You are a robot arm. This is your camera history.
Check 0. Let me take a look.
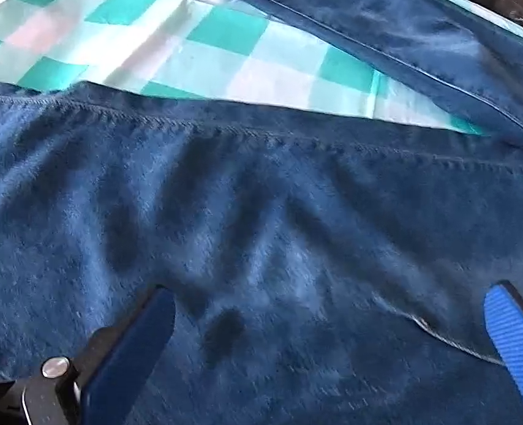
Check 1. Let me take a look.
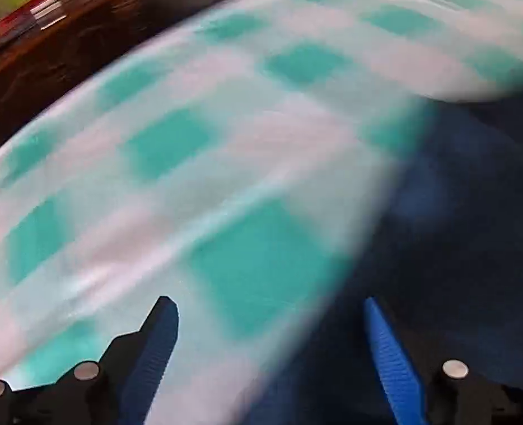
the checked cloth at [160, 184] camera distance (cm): 19
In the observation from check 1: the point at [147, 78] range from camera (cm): 27
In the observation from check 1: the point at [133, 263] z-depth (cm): 16
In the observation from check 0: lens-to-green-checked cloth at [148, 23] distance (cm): 29
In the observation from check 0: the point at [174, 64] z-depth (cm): 26
